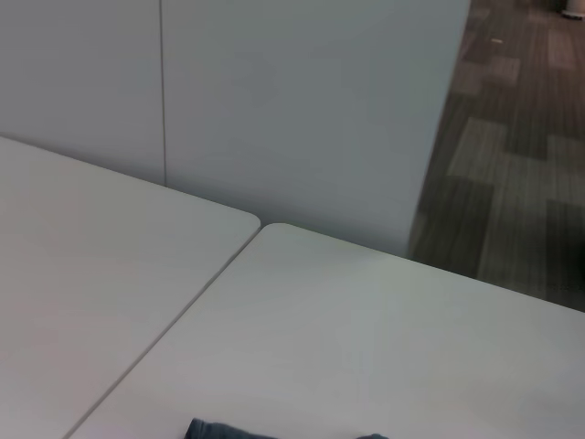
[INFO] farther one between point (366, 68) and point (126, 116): point (126, 116)
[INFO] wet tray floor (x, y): wet tray floor not visible
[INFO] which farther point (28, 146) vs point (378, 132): point (28, 146)
